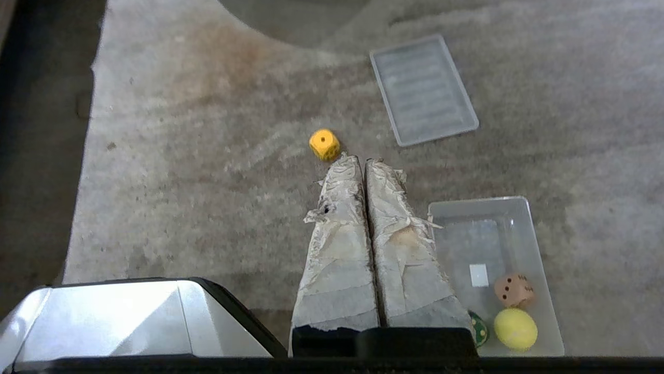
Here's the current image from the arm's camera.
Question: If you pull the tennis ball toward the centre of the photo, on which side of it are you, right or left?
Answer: left

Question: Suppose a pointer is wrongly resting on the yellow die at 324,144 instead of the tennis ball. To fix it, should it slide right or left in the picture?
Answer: right

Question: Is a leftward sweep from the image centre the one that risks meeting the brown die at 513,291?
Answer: no

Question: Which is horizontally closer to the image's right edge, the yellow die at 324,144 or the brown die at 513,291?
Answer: the brown die

